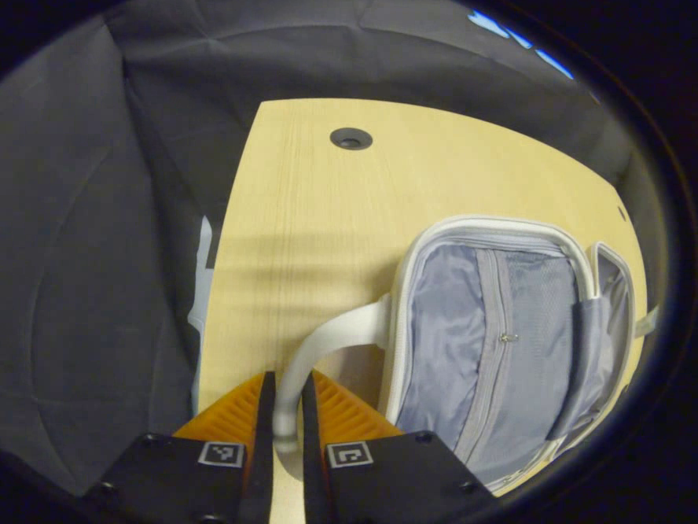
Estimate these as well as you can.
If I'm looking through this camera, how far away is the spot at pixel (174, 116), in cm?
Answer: 50.1
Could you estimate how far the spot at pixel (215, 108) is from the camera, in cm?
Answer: 52.6
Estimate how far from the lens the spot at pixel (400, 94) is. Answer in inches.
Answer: 21.4
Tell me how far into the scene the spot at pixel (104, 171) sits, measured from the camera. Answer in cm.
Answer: 31.7
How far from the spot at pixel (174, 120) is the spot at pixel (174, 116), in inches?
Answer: 0.7
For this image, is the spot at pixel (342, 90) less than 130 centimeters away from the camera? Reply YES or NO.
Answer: YES
